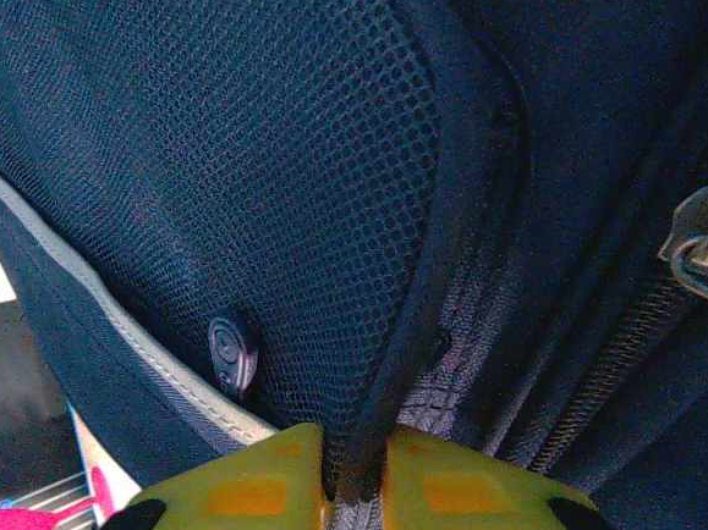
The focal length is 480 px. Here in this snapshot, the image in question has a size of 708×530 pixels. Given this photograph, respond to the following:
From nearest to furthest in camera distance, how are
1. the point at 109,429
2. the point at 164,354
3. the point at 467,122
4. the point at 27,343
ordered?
1. the point at 467,122
2. the point at 164,354
3. the point at 109,429
4. the point at 27,343

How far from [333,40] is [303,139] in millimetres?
16

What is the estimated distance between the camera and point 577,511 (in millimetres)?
60

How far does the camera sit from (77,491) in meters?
0.66

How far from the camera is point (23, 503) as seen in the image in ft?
2.03

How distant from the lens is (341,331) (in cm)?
8.2

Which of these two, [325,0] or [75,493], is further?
[75,493]

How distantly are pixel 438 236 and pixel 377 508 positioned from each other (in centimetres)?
5.5

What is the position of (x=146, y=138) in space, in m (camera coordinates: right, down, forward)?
(-0.046, -0.028, 0.104)

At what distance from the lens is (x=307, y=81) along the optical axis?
7.6cm

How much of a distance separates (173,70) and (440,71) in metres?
0.05

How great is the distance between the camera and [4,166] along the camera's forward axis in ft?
0.50

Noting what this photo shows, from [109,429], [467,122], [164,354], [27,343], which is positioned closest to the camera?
[467,122]

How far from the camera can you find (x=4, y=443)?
60.8cm

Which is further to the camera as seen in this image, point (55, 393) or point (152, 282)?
point (55, 393)

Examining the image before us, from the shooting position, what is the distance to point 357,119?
0.07 m

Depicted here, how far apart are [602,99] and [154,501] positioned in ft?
0.30

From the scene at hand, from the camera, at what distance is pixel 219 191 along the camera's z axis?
0.311ft

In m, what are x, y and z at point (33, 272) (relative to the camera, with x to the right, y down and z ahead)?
(-0.109, 0.003, 0.159)

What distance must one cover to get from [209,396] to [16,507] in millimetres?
719

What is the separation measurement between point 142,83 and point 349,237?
0.06 metres

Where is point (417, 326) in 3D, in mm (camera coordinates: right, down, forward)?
(10, 10, 75)

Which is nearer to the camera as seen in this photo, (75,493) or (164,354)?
(164,354)
